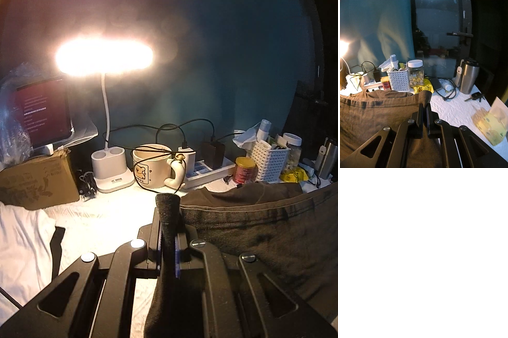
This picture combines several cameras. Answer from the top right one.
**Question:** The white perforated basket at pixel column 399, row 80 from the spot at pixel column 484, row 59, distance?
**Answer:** 0.500 m

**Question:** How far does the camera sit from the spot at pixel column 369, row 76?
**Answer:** 0.429 m

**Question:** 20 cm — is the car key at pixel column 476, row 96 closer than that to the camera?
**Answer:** no

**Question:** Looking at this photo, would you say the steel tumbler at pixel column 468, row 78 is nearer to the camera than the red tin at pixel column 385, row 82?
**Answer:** yes

